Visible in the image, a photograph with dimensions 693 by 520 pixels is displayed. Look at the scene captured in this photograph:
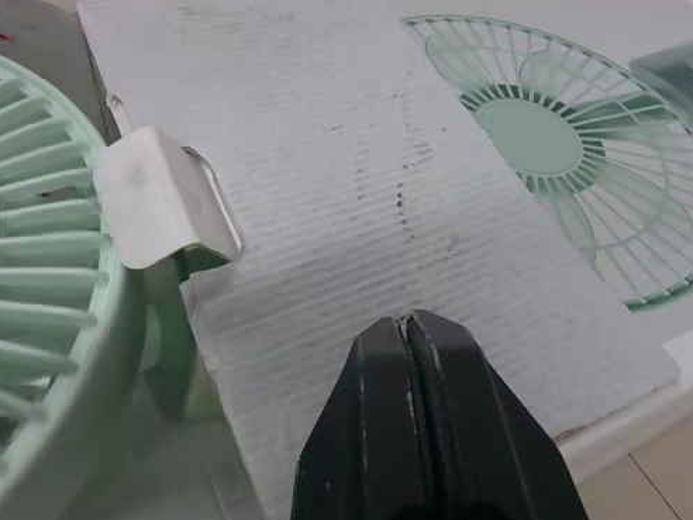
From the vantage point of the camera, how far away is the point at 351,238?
4.44 inches

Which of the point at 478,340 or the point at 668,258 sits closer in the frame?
the point at 478,340

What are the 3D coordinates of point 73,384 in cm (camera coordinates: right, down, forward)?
(-4.5, 2.1, 9.1)

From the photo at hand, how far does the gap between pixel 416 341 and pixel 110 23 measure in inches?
4.61

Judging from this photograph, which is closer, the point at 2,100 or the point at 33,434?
the point at 33,434

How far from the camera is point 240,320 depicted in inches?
3.97

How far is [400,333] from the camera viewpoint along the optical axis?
0.307 ft

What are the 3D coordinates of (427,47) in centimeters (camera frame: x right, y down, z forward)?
(2.4, -6.4, 16.7)

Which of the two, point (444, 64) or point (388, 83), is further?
point (444, 64)

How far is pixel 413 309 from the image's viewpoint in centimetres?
10.5

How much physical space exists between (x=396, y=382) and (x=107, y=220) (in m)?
0.06

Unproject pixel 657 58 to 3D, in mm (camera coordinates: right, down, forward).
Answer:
(103, -67, 182)

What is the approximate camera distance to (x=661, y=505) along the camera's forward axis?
6.58 inches

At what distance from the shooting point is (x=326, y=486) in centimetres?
6.2

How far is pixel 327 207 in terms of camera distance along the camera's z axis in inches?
4.58

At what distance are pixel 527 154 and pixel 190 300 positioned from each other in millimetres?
94

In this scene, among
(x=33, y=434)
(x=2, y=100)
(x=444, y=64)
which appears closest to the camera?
(x=33, y=434)

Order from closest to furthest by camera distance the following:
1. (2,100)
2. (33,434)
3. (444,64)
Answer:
(33,434) < (2,100) < (444,64)

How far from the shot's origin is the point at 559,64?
0.17 m

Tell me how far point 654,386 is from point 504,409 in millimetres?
51

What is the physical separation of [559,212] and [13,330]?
0.386 feet

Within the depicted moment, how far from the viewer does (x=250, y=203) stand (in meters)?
0.12

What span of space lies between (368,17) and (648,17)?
0.381 feet
